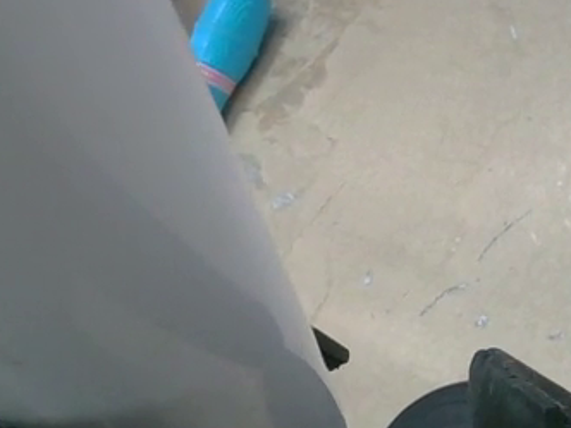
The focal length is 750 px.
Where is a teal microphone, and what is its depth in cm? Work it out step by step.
Pixel: (229, 33)
Edges: (196, 22), (255, 57)
Size in pixels = √((255 - 196)² + (57 - 22)²) = 69 px
True size ≈ 4.4 cm
Distance from the camera = focal length · true size / size in pixels = 750 · 4.4 / 69 = 47.8 cm
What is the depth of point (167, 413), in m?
0.109
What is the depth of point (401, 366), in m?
0.371
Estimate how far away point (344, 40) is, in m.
0.465
